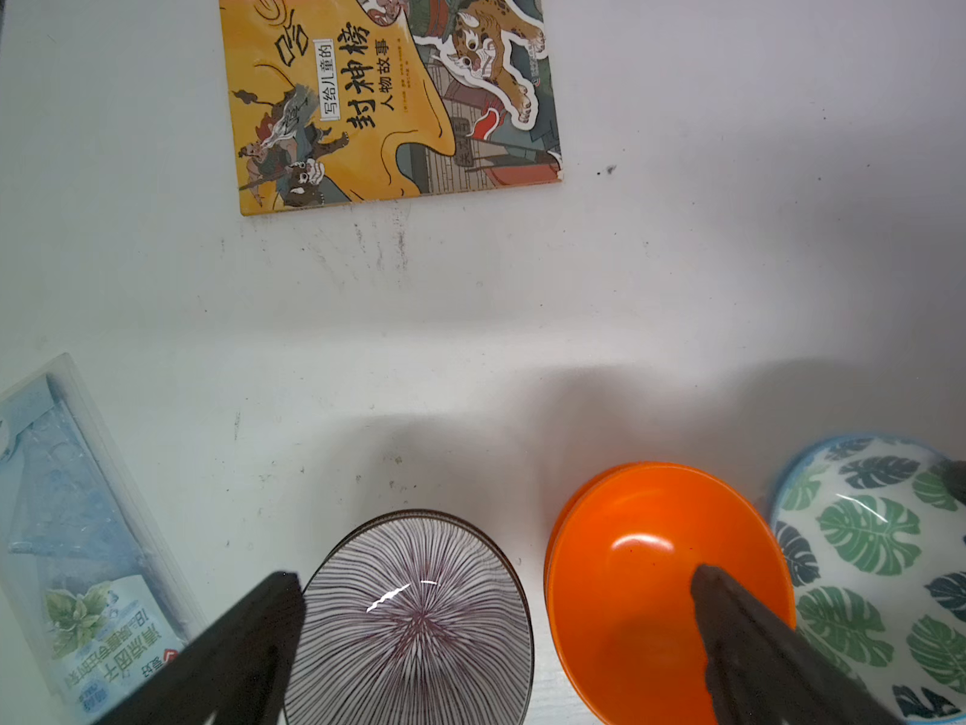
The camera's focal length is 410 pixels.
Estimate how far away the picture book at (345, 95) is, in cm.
29.2
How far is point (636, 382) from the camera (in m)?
0.276
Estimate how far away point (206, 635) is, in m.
0.074
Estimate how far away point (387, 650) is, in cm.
22.2
